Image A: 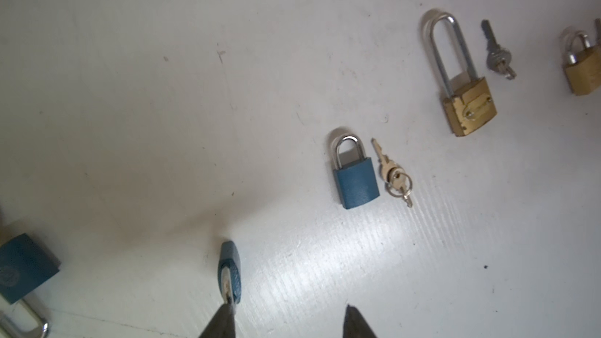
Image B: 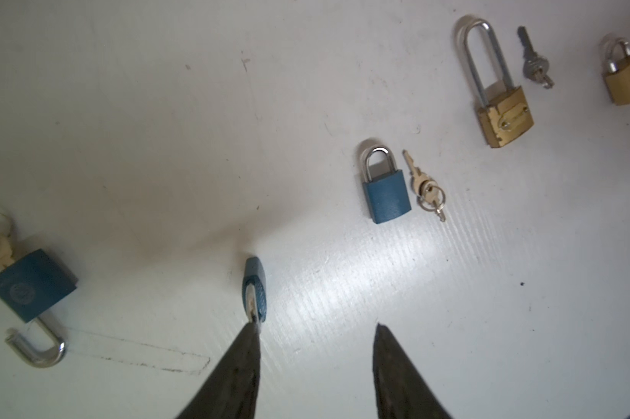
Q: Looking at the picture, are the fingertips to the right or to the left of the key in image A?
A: left
